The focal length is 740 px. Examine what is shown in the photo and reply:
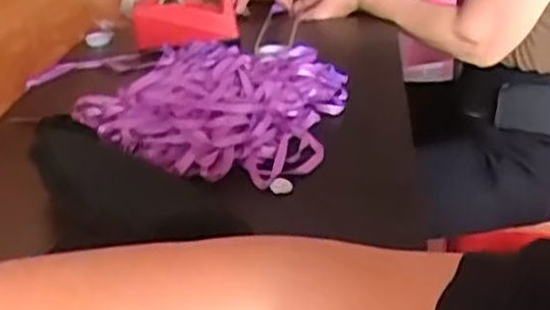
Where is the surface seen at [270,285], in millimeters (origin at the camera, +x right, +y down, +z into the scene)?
(-2, 52, 293)

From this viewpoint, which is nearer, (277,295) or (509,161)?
(277,295)

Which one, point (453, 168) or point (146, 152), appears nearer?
point (146, 152)

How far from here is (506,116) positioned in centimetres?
108.7

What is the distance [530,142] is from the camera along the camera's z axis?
107.6 cm

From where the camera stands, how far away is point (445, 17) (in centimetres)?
101.0

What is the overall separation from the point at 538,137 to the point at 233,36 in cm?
46.1

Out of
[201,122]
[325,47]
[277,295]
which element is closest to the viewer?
[277,295]

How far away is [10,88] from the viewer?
0.94 m

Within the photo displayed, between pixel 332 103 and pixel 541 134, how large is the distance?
1.302ft

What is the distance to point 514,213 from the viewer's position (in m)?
1.14

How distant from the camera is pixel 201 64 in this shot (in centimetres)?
79.7

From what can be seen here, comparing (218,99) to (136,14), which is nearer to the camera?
(218,99)

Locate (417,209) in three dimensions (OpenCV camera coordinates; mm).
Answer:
(208, 80, 1089)

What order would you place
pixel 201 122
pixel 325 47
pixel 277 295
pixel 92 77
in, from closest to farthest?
pixel 277 295
pixel 201 122
pixel 92 77
pixel 325 47

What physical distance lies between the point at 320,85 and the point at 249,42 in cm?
26.9

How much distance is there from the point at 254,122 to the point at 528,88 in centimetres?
49.4

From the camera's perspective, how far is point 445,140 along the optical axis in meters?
1.10

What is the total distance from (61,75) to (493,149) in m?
0.63

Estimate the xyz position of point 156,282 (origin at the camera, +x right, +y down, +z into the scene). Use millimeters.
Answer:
(-48, 51, 295)

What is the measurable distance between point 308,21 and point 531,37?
316 mm

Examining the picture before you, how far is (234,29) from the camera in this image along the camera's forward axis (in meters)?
1.05

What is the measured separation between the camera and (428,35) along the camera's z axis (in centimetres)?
107.6
